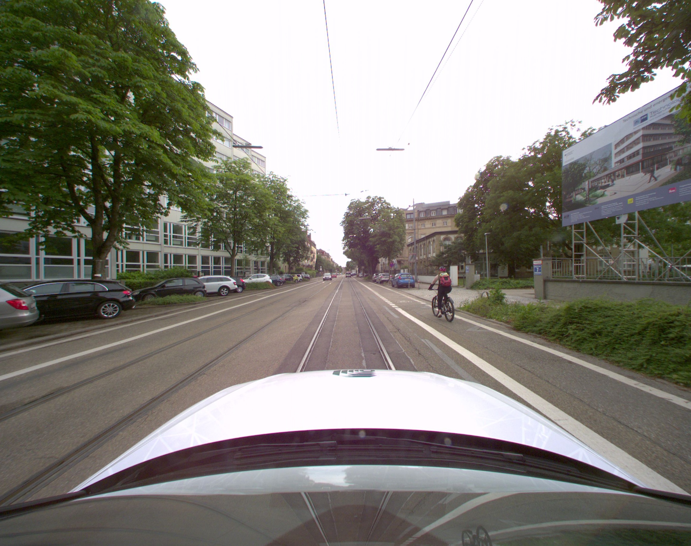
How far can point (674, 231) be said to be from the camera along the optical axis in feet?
63.9

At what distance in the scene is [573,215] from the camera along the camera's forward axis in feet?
37.7

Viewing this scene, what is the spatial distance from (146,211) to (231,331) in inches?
498

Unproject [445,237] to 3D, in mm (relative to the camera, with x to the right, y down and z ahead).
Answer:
(15948, -5581, 43448)

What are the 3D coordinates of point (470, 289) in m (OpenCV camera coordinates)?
(8.96, 1.35, 19.20)

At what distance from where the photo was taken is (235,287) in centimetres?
1966

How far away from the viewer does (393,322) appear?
7778 mm

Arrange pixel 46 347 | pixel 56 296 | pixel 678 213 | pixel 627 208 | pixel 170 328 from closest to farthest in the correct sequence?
1. pixel 46 347
2. pixel 170 328
3. pixel 56 296
4. pixel 627 208
5. pixel 678 213

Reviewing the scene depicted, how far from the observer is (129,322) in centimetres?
893

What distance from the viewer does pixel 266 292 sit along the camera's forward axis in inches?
847

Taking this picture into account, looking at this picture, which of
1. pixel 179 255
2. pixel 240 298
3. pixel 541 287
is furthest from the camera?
pixel 179 255

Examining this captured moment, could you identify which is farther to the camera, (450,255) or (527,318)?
(450,255)

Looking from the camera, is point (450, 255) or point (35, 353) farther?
point (450, 255)

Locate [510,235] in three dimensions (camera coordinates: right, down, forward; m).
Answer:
(15.92, -3.60, 25.77)

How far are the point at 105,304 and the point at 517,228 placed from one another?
95.6 feet

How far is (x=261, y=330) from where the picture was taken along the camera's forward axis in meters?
6.82

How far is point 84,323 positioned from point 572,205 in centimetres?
1953

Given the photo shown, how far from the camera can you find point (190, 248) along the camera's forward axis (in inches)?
1324

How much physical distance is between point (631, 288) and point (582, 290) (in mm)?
1821

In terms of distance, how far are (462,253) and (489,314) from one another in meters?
28.8

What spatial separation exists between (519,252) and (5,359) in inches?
1305

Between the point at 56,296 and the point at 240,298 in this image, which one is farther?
the point at 240,298

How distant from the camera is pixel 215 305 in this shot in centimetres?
1342
